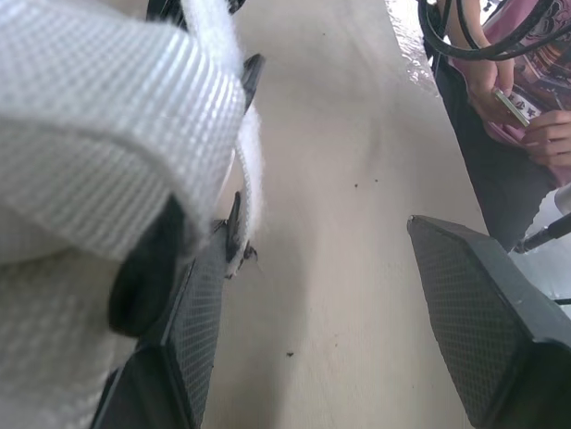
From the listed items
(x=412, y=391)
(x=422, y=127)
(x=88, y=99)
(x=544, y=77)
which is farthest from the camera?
(x=544, y=77)

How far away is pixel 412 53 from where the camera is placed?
312 millimetres

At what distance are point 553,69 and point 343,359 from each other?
863 mm

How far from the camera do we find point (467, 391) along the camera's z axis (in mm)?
70

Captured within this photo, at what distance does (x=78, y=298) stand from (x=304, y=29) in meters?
0.264

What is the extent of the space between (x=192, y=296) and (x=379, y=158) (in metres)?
0.161

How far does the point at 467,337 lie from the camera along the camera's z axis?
7.0 centimetres

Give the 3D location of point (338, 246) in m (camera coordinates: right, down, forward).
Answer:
(0.022, 0.014, 0.154)

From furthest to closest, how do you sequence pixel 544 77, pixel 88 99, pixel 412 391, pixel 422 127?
pixel 544 77 > pixel 422 127 > pixel 412 391 > pixel 88 99

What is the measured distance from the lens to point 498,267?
2.65 inches

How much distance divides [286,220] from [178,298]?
0.293 ft

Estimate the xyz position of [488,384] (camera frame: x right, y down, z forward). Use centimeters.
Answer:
(3.7, 3.1, 6.4)

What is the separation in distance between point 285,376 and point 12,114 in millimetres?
100

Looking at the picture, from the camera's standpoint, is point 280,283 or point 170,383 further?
point 280,283

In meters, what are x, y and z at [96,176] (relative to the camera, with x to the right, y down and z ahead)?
(-0.028, -0.006, 0.054)

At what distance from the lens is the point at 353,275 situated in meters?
0.147

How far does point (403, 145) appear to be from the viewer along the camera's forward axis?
226mm

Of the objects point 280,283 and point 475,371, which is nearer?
point 475,371

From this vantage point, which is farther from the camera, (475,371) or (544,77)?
(544,77)

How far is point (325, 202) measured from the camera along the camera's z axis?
0.168m

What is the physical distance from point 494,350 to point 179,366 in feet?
0.182

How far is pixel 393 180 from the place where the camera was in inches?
7.89

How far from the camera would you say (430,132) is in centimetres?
24.8
